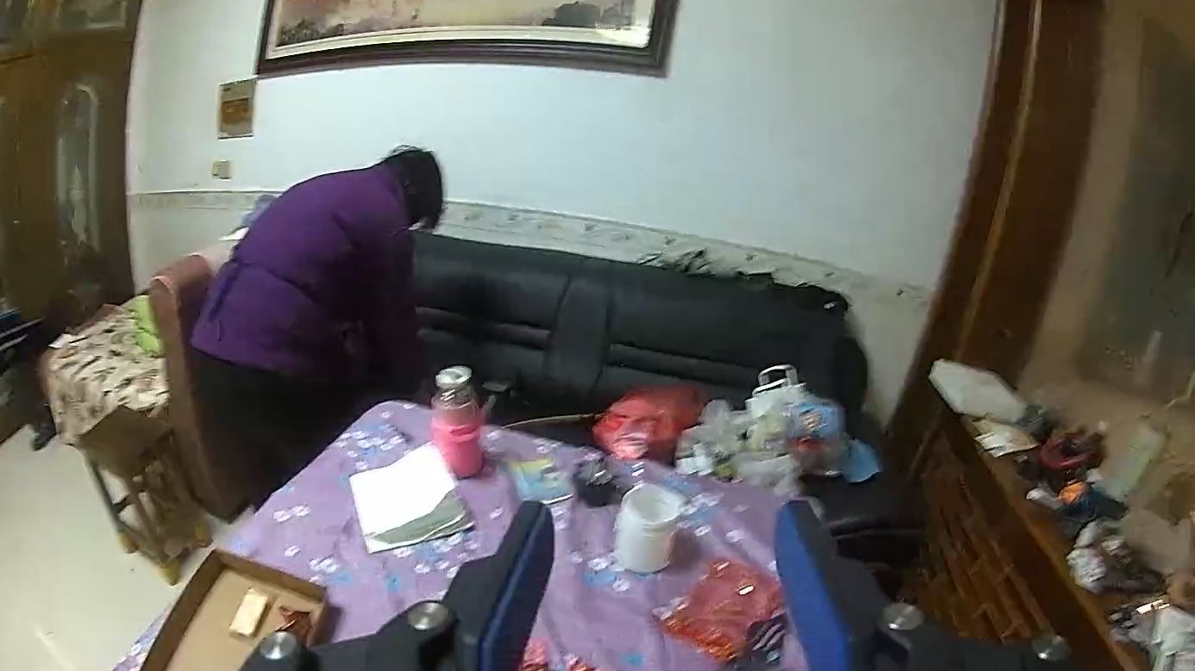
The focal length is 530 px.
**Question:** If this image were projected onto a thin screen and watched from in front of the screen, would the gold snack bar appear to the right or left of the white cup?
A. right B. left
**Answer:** B

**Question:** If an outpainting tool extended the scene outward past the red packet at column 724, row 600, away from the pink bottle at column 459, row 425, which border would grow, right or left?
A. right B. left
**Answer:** A

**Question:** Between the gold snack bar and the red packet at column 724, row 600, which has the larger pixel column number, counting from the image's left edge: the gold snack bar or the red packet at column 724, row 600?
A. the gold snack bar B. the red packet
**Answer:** B

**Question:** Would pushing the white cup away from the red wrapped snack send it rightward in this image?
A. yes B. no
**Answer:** A

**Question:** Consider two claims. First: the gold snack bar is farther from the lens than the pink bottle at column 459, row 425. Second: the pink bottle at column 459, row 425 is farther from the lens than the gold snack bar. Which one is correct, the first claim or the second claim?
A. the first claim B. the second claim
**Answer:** B

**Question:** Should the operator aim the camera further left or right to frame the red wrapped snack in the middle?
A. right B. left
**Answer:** B

